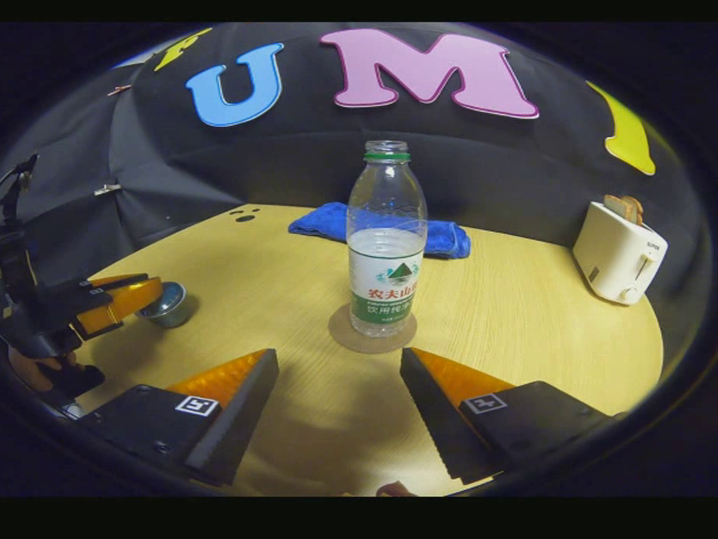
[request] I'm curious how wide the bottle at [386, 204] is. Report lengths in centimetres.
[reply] Around 6.1 centimetres, I'd say.
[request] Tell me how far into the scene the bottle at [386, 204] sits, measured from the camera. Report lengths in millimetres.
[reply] The camera is 167 millimetres from the bottle at [386, 204].
